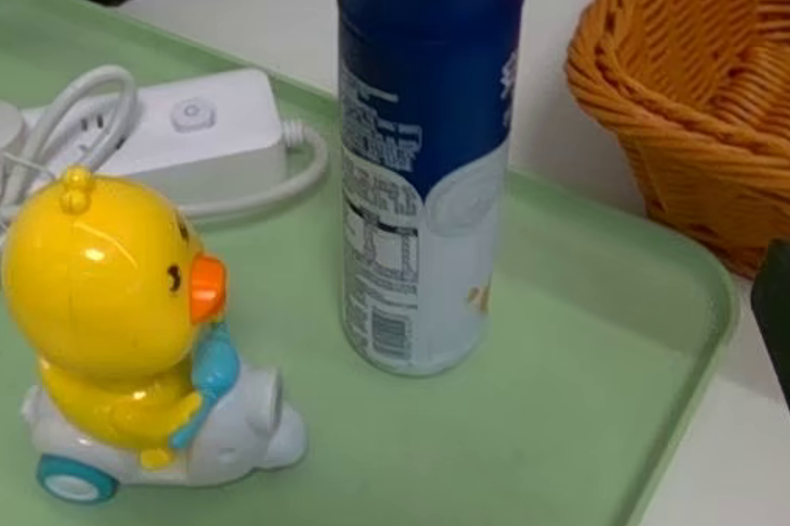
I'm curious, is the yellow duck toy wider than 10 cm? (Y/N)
N
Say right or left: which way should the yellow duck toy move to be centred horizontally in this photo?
right
